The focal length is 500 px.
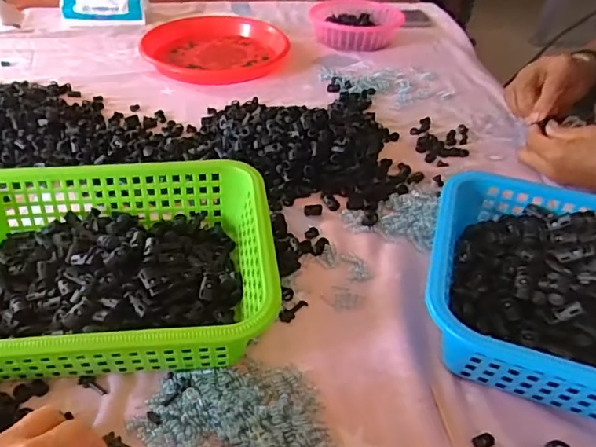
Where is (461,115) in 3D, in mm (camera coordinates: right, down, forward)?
(235, -159, 769)

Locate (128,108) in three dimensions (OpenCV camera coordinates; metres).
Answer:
(-0.252, -0.171, 0.715)

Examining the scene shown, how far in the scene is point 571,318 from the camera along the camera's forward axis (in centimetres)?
41.7

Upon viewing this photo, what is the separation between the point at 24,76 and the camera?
781mm

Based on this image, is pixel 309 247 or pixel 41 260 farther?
pixel 309 247

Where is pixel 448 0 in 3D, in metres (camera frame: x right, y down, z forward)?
(0.412, -0.621, 1.457)

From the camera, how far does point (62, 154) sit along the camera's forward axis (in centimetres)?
58.3

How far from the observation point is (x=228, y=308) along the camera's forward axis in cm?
44.5

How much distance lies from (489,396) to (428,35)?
29.78 inches

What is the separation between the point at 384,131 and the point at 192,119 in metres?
0.27

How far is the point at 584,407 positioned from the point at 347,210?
28.0 centimetres

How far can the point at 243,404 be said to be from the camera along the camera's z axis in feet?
1.22

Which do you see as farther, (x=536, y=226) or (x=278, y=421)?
(x=536, y=226)

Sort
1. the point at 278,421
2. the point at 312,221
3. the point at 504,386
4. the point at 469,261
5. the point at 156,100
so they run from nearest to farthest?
the point at 278,421 → the point at 504,386 → the point at 469,261 → the point at 312,221 → the point at 156,100

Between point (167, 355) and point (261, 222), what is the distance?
0.14 metres

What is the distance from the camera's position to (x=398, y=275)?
499 millimetres

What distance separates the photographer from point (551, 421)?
15.88 inches

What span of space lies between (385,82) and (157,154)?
0.42 metres

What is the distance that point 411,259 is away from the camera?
0.52m

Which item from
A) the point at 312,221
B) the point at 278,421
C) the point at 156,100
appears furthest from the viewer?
the point at 156,100

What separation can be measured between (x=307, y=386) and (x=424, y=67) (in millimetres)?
667

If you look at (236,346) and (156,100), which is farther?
(156,100)

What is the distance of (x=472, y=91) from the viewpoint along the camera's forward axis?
838 mm
